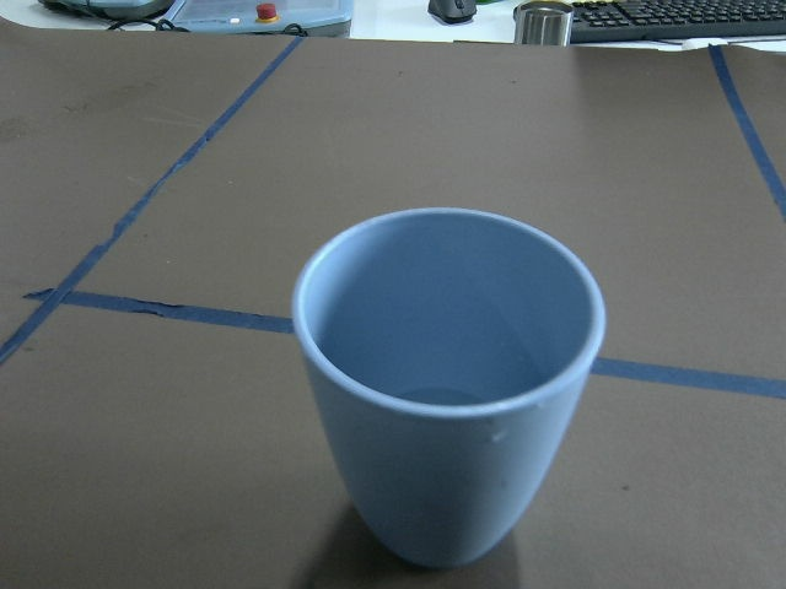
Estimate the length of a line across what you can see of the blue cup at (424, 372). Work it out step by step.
Actual size ≈ 10.5 cm
Endpoints: (365, 521), (488, 213)
Apparent size = √((488 − 365)² + (521 − 213)²) = 332 px
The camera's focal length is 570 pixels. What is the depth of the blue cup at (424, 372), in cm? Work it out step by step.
Distance = focal length × actual size / apparent size = 570 × 10.5 / 332 = 18.0 cm
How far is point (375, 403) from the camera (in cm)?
12.3
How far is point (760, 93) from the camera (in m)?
0.459
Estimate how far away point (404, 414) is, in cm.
12.1
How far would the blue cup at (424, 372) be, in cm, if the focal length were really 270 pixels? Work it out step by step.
Distance = focal length × actual size / apparent size = 270 × 10.5 / 332 = 8.5 cm
